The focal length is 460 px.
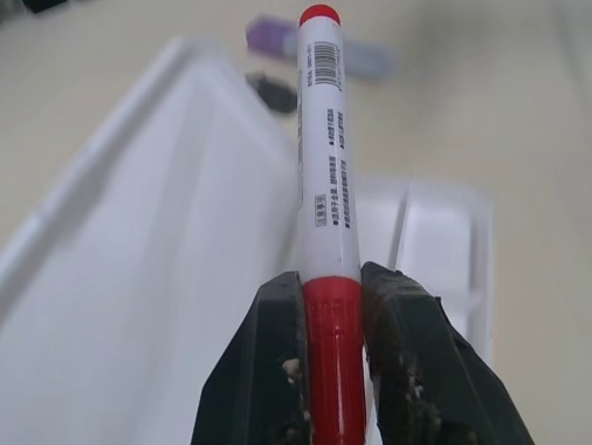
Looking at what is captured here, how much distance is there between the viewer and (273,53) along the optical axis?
0.34 metres

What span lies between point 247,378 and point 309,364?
2.4 centimetres

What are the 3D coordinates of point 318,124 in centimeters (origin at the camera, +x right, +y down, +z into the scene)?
(0.6, -2.6, 12.5)

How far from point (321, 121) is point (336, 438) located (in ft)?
0.26

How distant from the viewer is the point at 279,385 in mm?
62

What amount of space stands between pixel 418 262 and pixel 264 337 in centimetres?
17.3

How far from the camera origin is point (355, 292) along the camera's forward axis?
3.62 inches

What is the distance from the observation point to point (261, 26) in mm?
358

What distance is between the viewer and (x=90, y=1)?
1.519 feet

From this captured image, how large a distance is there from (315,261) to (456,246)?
157mm

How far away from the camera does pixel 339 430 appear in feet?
0.26

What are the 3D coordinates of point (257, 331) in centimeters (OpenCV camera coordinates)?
(-0.6, 1.7, 7.2)

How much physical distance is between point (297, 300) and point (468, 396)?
3.1 centimetres

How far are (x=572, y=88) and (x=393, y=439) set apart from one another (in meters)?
0.31

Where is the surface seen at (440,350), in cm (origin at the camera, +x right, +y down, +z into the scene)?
(2.1, 1.9, 6.7)

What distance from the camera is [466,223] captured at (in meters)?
0.24

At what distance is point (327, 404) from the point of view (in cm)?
8.1

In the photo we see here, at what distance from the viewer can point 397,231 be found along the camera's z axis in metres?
0.24
